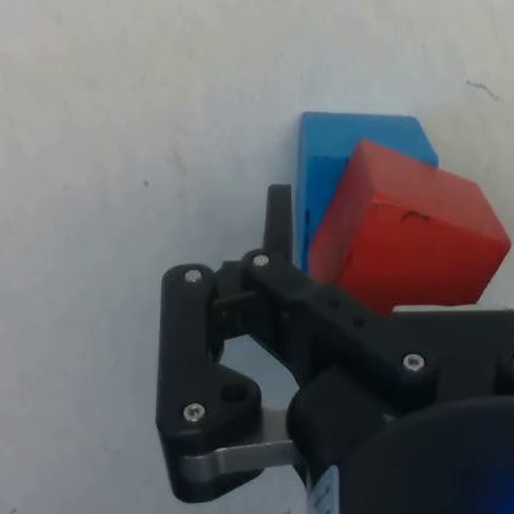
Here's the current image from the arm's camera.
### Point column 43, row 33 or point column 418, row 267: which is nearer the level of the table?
Point column 43, row 33.

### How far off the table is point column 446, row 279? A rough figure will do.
11 centimeters.

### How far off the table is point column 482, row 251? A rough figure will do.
11 centimeters.

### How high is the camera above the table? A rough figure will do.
31 centimeters.

